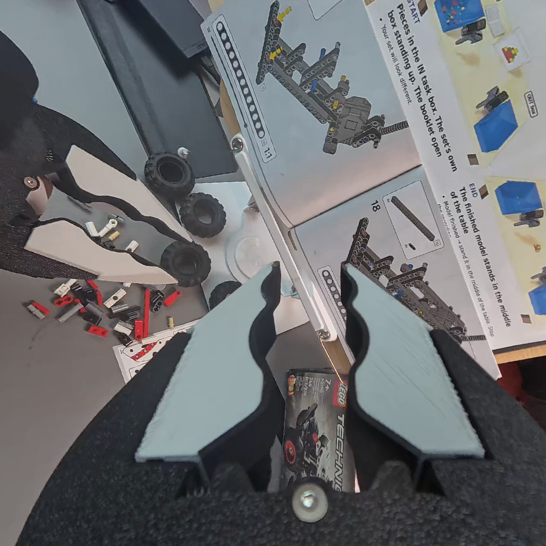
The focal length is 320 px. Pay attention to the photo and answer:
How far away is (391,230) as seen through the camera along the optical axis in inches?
10.23

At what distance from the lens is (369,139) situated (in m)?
0.248

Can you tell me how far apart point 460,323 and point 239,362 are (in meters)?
0.240

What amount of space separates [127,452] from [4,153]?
19.6 cm

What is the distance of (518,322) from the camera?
0.754ft

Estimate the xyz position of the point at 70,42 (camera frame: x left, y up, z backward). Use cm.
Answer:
(21.7, 25.2, -41.1)

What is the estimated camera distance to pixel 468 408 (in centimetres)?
6.4

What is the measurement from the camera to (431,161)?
0.783 ft

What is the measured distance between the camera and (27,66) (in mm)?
134

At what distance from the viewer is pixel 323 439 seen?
1.173ft

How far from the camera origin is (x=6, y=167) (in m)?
0.194

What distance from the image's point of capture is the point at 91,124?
0.403 m

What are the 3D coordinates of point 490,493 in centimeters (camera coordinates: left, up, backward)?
(-3.9, -3.9, -4.9)

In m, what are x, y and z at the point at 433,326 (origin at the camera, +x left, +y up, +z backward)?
(-0.144, -0.049, -0.261)
